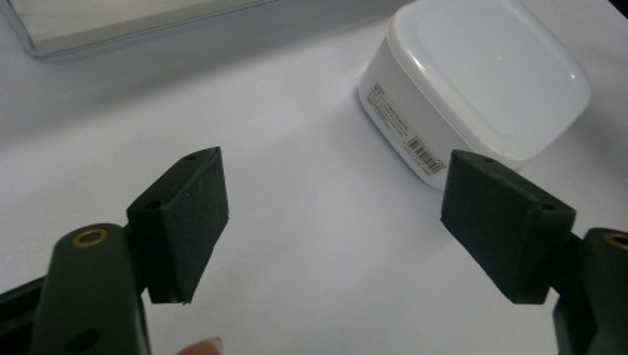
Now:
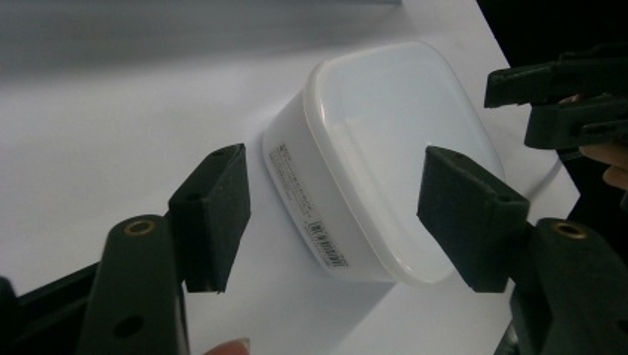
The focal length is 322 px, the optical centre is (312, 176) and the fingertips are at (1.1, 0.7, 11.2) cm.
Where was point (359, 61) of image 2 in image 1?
[427, 5]
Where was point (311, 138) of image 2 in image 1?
[400, 67]
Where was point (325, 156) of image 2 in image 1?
[413, 77]
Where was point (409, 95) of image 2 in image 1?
[477, 23]
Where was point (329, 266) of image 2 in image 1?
[428, 175]
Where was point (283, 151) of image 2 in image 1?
[378, 89]
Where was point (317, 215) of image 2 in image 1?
[413, 131]
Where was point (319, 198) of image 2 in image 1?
[413, 117]
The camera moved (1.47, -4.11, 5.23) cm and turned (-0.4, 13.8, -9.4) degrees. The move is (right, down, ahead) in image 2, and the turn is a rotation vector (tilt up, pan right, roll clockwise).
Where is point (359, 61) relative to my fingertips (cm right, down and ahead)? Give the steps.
In image 1: (427, 5)
Lens distortion: small
Corrected for the turn = (427, 5) rotated by (0.4, -13.8, 9.4) degrees = (370, 27)
Disparity in y = 27 - 61 = -34 px
Pixels from centre = 27 - 176 = -149 px
Depth = (focal length * move down - pixels from centre * move ahead) / disparity = (322 * (-4.11) - (-149) * 5.23) / (-34) = (-1323.42 - (-779.27)) / (-34) = -544.15 / (-34) = 16.0 cm
Right of the camera = (x - centre x) * depth / focal length = (359 - 312) * 16.0 / 322 = 2.3 cm
Down from the camera = (y - centre y) * depth / focal length = (61 - 176) * 16.0 / 322 = -5.7 cm
Offset = (right, down, depth) - fingertips = (2.3, -5.7, 16.0) - (1.1, 0.7, 11.2) = (1.2, -6.4, 4.8) cm
Between the fingers? no
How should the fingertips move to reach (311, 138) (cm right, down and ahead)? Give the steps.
In image 1: (400, 67)
Lens distortion: small
Corrected for the turn = (400, 67) rotated by (0.4, -13.8, 9.4) degrees = (337, 78)
Disparity in y = 78 - 138 = -60 px
Pixels from centre = 78 - 176 = -98 px
Depth = (focal length * move down - pixels from centre * move ahead) / disparity = (322 * (-4.11) - (-98) * 5.23) / (-60) = (-1323.42 - (-512.54)) / (-60) = -810.88 / (-60) = 13.5 cm
Right of the camera = (x - centre x) * depth / focal length = (311 - 312) * 13.5 / 322 = 0.0 cm
Down from the camera = (y - centre y) * depth / focal length = (138 - 176) * 13.5 / 322 = -1.6 cm
Offset = (right, down, depth) - fingertips = (0.0, -1.6, 13.5) - (1.1, 0.7, 11.2) = (-1.1, -2.3, 2.3) cm
Between the fingers? no
